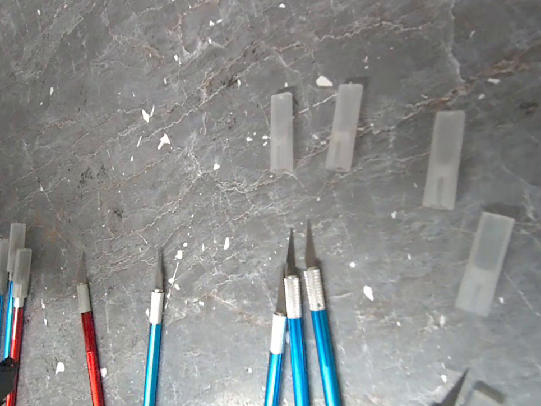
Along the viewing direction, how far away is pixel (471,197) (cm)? 17.9 cm
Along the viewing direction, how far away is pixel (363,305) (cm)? 19.6 cm
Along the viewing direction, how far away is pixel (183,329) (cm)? 24.2 cm
